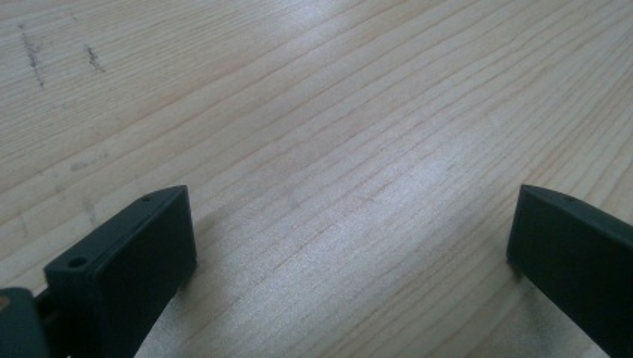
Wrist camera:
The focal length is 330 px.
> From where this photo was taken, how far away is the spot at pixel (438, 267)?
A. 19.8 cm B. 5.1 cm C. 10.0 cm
C
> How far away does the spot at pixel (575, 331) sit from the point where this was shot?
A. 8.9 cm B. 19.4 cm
A
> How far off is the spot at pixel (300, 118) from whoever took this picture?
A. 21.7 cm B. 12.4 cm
B
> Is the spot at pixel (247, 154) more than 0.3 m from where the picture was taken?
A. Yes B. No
B
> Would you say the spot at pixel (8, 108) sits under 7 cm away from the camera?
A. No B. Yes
A
